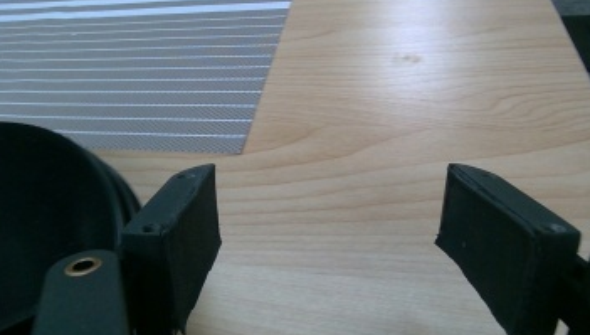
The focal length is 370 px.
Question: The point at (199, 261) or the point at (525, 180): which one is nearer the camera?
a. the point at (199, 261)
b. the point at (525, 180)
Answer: a

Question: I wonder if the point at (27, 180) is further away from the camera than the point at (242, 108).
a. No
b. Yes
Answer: a

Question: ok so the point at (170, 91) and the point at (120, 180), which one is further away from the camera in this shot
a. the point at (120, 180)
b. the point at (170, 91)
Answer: b

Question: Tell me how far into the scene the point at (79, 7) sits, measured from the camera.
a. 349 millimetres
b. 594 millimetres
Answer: a

